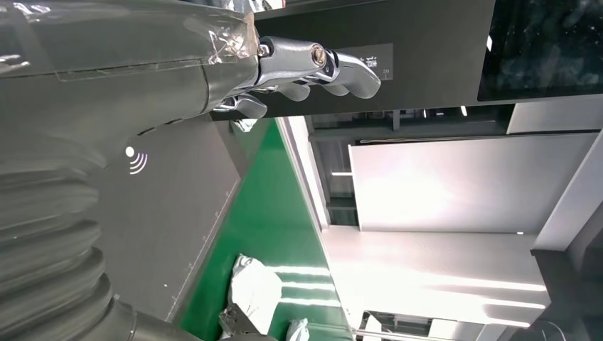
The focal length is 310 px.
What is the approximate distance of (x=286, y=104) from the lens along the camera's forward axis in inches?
16.02

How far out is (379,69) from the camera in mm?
348
